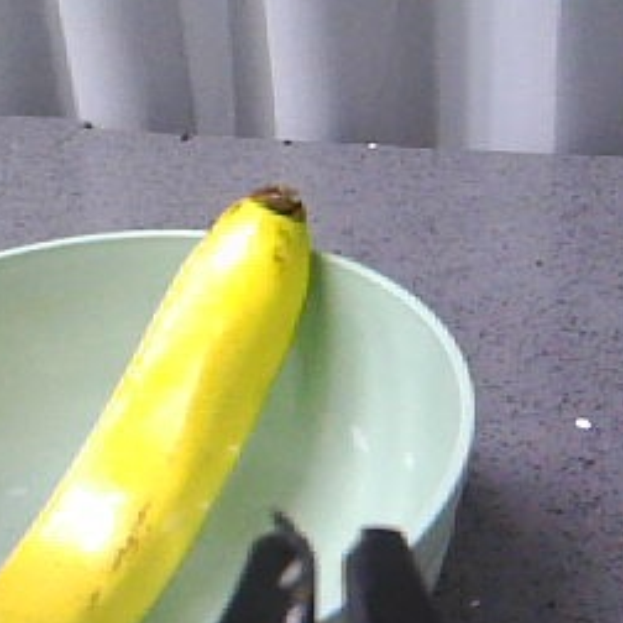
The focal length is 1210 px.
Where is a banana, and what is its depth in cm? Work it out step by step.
Position in the image: (117, 525)
Opposite edges: (87, 438), (203, 515)
Span in pixels = sqrt((203 - 87)**2 + (515 - 438)**2) = 139 px
Real span ~ 3.9 cm
Depth = focal length * real span / span in pixels = 1210 * 3.9 / 139 = 33.9 cm
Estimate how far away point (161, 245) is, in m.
0.39
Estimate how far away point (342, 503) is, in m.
0.36
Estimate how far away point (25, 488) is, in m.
0.38
